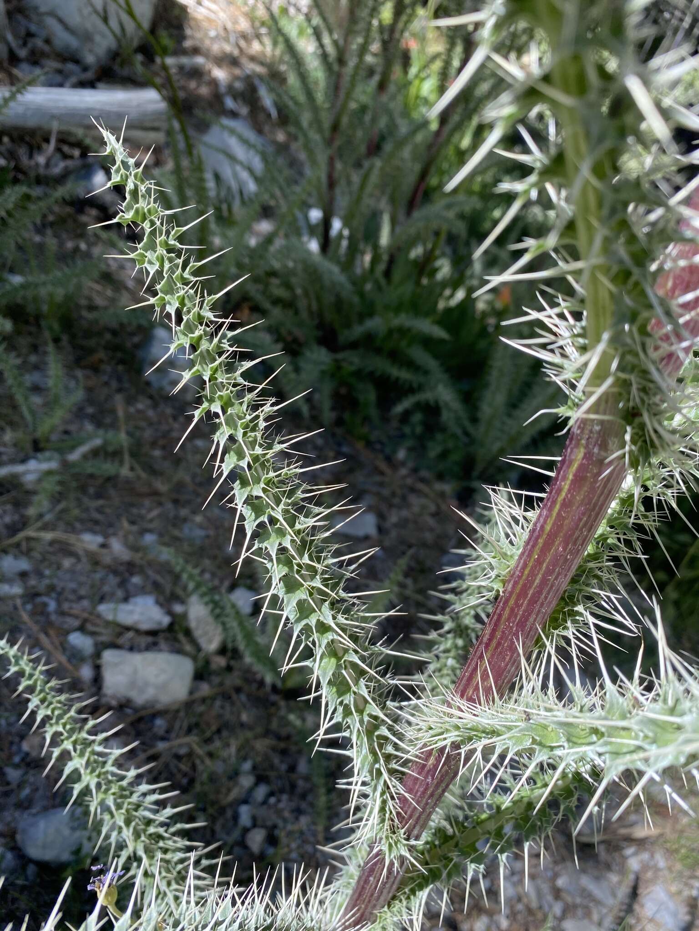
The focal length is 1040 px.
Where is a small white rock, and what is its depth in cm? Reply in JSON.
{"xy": [145, 677], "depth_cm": 87.2}
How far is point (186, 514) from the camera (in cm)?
102.3
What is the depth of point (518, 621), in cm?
54.0
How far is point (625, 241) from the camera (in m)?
0.427
